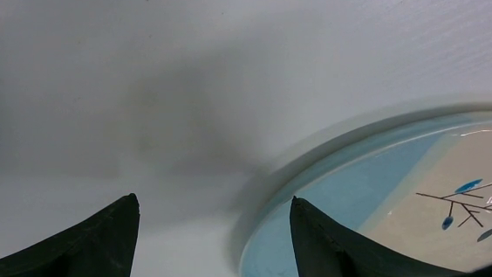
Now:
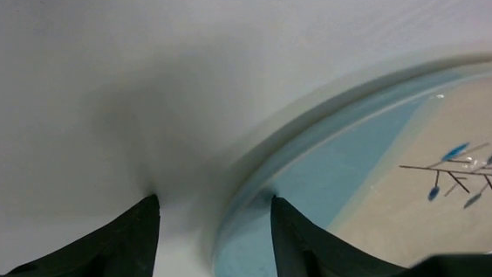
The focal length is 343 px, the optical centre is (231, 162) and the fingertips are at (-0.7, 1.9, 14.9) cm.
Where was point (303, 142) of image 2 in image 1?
[331, 162]
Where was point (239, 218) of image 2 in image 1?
[268, 225]
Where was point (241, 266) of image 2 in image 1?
[264, 269]
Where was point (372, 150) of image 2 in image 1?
[391, 176]
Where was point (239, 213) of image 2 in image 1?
[268, 220]
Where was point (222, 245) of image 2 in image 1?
[249, 247]
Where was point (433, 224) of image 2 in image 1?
[447, 253]
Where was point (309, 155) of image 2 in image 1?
[335, 173]
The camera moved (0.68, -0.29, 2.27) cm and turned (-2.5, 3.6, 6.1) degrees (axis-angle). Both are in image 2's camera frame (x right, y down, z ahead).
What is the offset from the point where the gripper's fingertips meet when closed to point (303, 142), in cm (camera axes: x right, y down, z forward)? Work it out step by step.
Match in image 1: (331, 162)
Lens distortion: small
With the camera's turn undone = (331, 162) rotated by (2.5, -3.6, -6.1) degrees = (307, 138)
Shift in x = 307 - 303 = 4 px, too small to triangulate
Estimated depth ≈ 13.0 cm
Right of the camera = (x - centre x) * depth / focal length = (303 - 231) * 13.0 / 343 = 2.7 cm
Down from the camera = (y - centre y) * depth / focal length = (142 - 162) * 13.0 / 343 = -0.8 cm
From the fingertips = (right, down, depth) - fingertips = (2.7, -0.8, 13.0) - (-0.7, 1.9, 14.9) = (3.4, -2.7, -1.9) cm
If I closed now, would that point be between the fingertips? no
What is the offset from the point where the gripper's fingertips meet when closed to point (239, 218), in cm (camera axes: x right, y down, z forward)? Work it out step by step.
Match in image 1: (268, 225)
Lens distortion: small, but the parallax is too slight for a reliable depth
Estimated depth ≈ 15.4 cm
Right of the camera = (x - centre x) * depth / focal length = (239 - 231) * 15.4 / 343 = 0.4 cm
Down from the camera = (y - centre y) * depth / focal length = (218 - 162) * 15.4 / 343 = 2.5 cm
From the fingertips = (right, down, depth) - fingertips = (0.4, 2.5, 15.4) - (-0.7, 1.9, 14.9) = (1.1, 0.6, 0.5) cm
If I closed now, would that point be between the fingertips? yes
